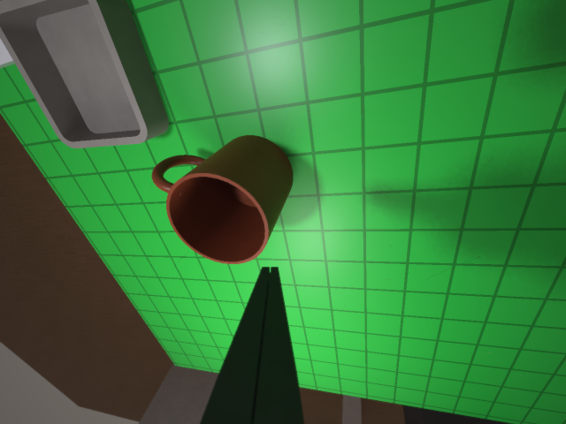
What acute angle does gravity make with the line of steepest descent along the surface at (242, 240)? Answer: 0 degrees
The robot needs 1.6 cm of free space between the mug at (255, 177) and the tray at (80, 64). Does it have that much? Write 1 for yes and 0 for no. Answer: 1
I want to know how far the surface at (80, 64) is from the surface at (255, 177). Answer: 24.2 cm
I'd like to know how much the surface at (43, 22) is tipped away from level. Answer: 0 degrees
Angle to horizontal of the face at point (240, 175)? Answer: 90 degrees
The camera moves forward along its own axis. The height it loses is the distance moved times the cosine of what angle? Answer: 35 degrees
